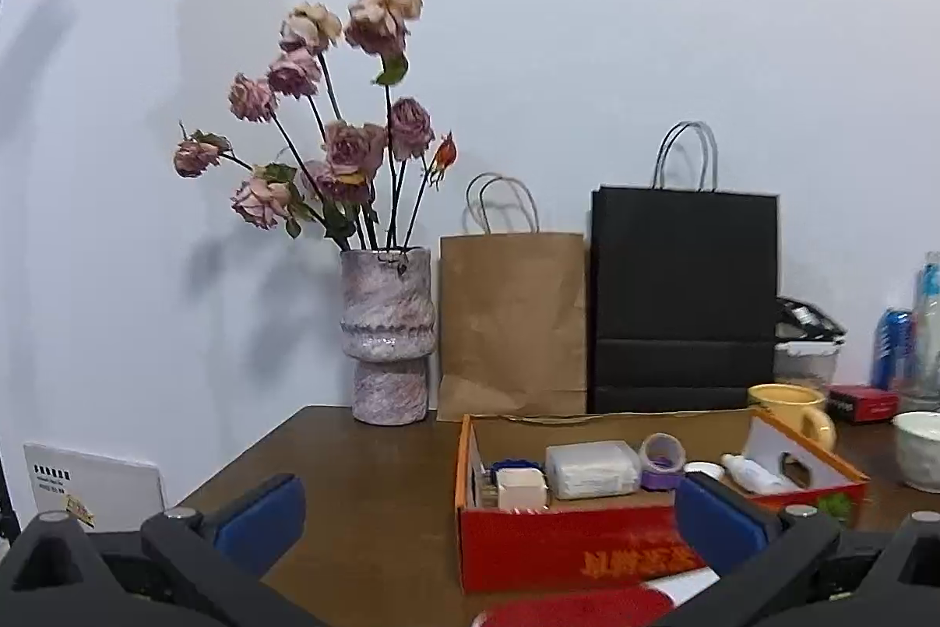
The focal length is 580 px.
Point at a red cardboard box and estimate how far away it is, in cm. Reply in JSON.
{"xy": [573, 555], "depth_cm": 38.5}
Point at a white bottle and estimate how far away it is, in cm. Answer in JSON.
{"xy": [752, 473], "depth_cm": 53.1}
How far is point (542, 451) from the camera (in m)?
0.607
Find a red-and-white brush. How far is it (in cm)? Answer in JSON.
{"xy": [573, 610], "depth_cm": 32.5}
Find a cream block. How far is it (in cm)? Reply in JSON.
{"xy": [520, 489], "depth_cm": 51.0}
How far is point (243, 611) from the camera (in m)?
0.065
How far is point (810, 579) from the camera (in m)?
0.077
